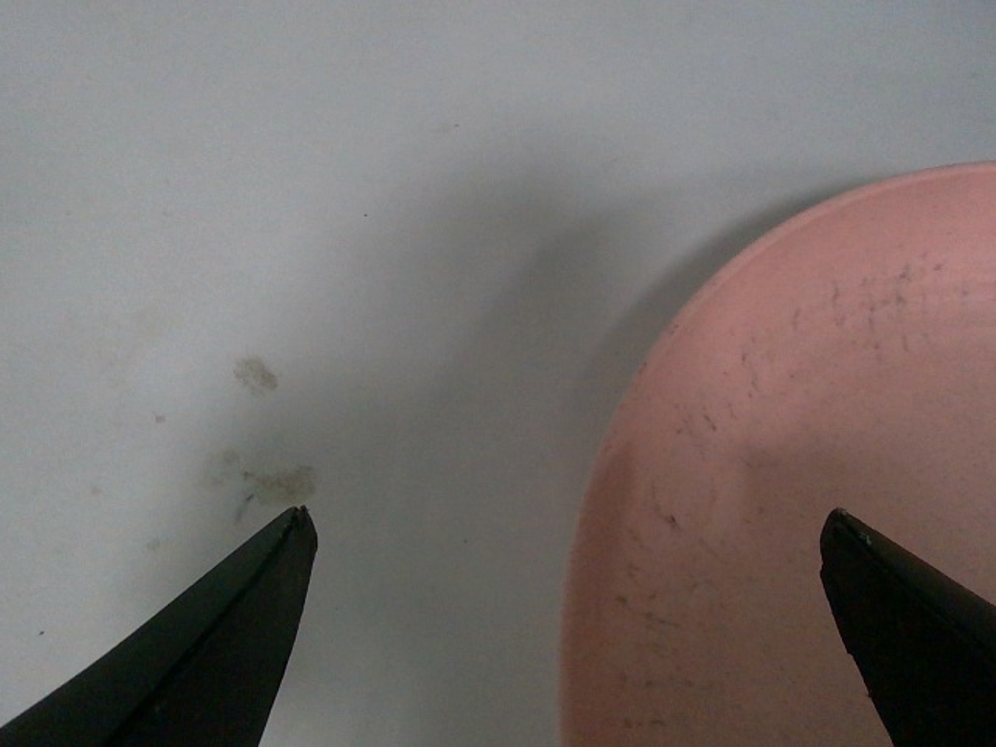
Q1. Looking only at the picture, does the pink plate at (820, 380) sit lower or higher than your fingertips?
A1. higher

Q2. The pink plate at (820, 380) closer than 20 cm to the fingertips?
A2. yes

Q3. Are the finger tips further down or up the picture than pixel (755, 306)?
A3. down

